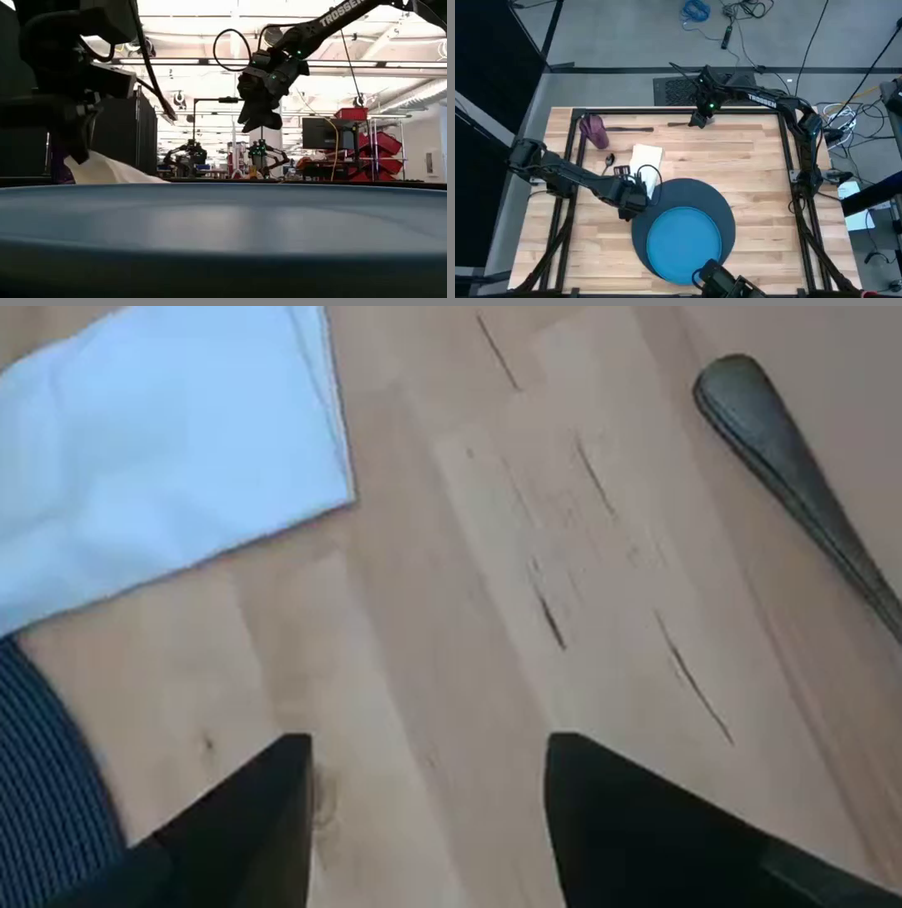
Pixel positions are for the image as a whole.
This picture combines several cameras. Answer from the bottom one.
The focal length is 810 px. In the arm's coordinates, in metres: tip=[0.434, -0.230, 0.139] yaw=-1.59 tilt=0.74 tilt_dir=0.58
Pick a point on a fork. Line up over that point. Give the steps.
Fork: pixel (803, 489)
Where the gripper would land: (608, 790)
Gap right in the picture ≈ 0.058 m
Gap up in the picture ≈ 0.078 m
Picture right, in the arm's axes = (cos(yaw), sin(yaw)) = (cos(-1.59), sin(-1.59)) = (-0.019, -1.000)
Picture up, in the arm's axes = (-sin(yaw), cos(yaw)) = (1.000, -0.019)
Move = gap right * picture right + gap up * picture up = 0.058 * (-0.019, -1.000) + 0.078 * (1.000, -0.019) = (0.077, -0.059) m
New position = tip + move = (0.434, -0.230) + (0.077, -0.059) = (0.511, -0.289) m
Length of the move = sqrt(0.077^2 + (-0.059)^2) = 0.097 m
Already lined up (within 0.02 m)? 0.097 >= 0.02, so no
